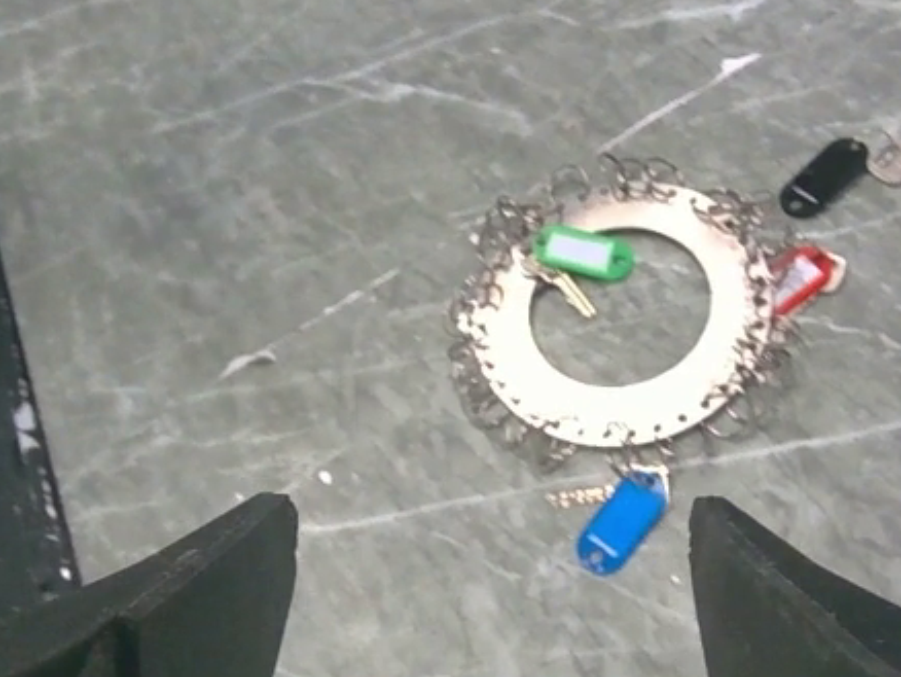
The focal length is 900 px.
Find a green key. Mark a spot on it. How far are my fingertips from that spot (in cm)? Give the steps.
Where the fingertips would meet: at (485, 519), depth ≈ 14.9 cm
Green key: at (579, 252), depth ≈ 43.4 cm
Ahead = object depth - fingertip depth = 43.4 - 14.9 = 28.5 cm
Right of the fingertips ≈ 3.4 cm
Down from the fingertips ≈ -9.4 cm
Straight-line distance = √(ahead² + right² + down²) = √(28.5² + 3.4² + (-9.4)²) = 30.2 cm
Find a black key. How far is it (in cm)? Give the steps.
Position in the image: (834, 169)
Edge pixels: (787, 213), (863, 144)
Apparent size = √((863 - 787)² + (213 - 144)²) = 103 px
True size ≈ 4.8 cm
Depth = focal length × true size / apparent size = 900 × 4.8 / 103 = 41.9 cm
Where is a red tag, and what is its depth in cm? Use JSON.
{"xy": [803, 268], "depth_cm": 40.2}
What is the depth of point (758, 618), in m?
0.103
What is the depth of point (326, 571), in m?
0.408
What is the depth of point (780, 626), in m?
0.094
